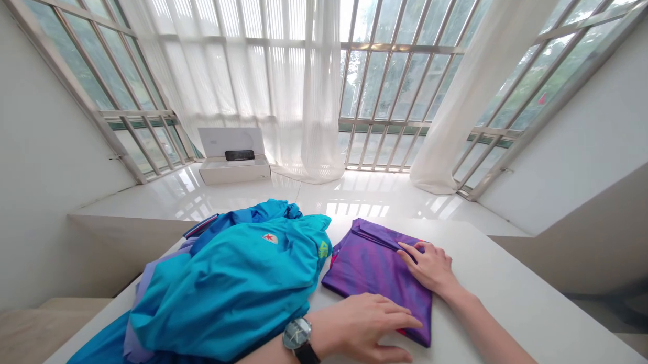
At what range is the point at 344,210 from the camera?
1.493 meters

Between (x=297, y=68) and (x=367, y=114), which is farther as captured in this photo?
(x=367, y=114)

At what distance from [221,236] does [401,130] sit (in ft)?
3.739

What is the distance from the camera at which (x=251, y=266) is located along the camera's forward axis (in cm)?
28.1

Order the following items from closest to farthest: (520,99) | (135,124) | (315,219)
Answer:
1. (315,219)
2. (520,99)
3. (135,124)

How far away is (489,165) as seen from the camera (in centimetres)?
80.9

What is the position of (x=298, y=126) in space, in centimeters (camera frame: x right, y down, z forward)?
(-14.4, -41.5, 91.2)

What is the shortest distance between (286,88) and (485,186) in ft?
3.918

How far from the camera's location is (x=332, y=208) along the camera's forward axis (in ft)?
4.843

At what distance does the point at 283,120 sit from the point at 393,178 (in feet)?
2.984

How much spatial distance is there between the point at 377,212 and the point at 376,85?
1207 millimetres

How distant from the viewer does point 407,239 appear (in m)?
0.486

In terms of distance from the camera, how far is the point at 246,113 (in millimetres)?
931

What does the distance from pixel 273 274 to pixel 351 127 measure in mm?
1025

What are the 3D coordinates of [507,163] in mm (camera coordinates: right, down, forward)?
(798, -108, 739)

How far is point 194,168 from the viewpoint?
1.291m

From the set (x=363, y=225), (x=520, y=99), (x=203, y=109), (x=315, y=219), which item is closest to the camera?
(x=315, y=219)

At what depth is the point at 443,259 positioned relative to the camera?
0.388 meters

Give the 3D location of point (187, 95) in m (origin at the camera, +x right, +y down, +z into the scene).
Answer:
(-0.751, -0.624, 0.862)

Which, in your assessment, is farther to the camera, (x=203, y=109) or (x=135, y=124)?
(x=203, y=109)

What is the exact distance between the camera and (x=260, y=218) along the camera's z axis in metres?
0.449

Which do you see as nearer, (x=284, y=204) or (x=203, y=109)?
(x=284, y=204)

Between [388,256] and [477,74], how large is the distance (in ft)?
3.499
